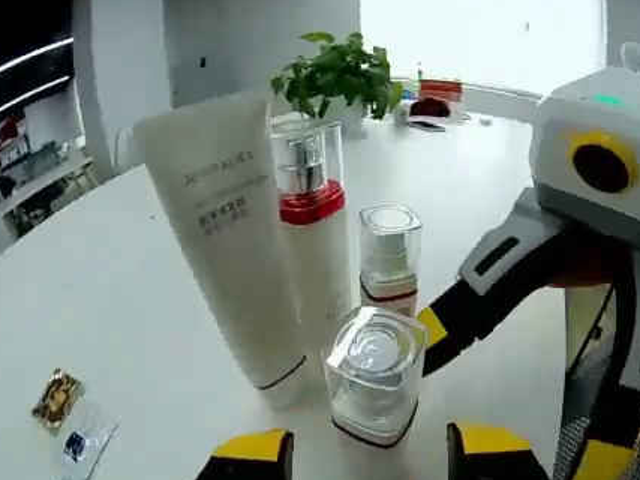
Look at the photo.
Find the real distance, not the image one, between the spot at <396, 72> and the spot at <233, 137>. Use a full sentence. The vector from the spot at <396, 72> to the spot at <233, 137> has a length of 241.6 centimetres.
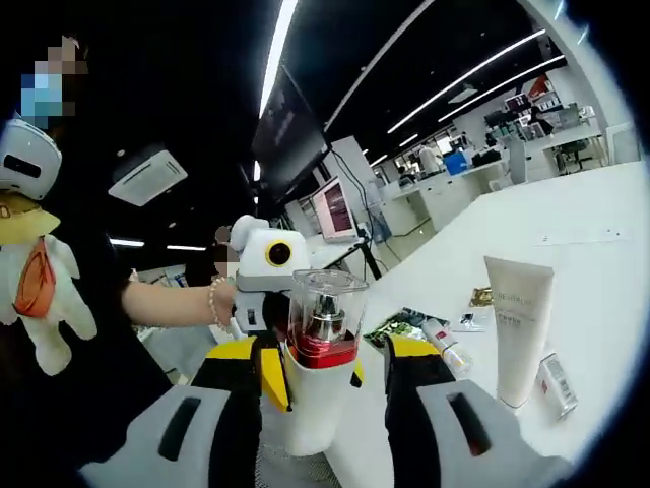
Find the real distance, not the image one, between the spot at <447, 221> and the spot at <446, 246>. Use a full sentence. The vector from the spot at <447, 221> to the spot at <446, 246> has a length of 243.1 centimetres.
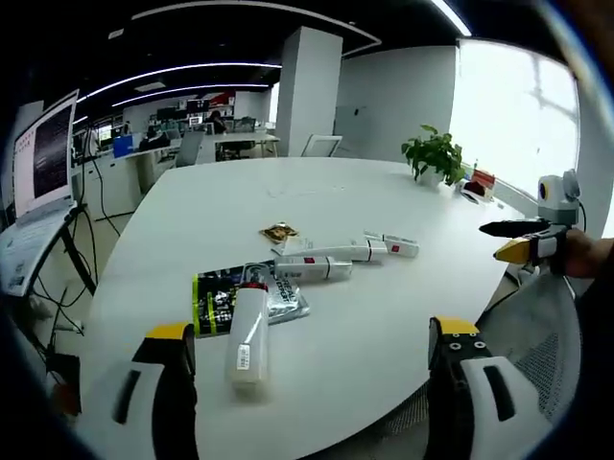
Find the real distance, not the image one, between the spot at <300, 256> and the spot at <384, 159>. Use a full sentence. The vector from the spot at <300, 256> to the spot at <384, 159> has a length of 304.6 centimetres.
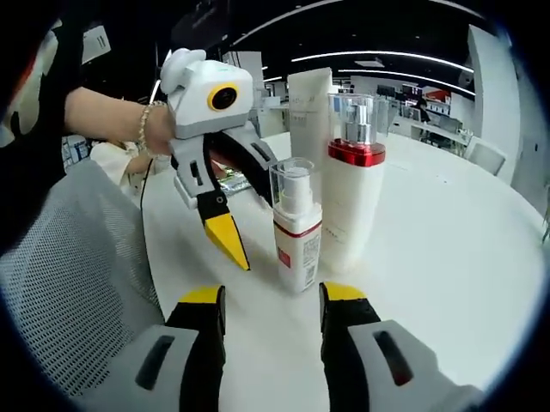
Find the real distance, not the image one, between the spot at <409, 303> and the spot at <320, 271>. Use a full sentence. The vector from the spot at <409, 303> to the spot at <320, 271> has a length of 10.8 centimetres.
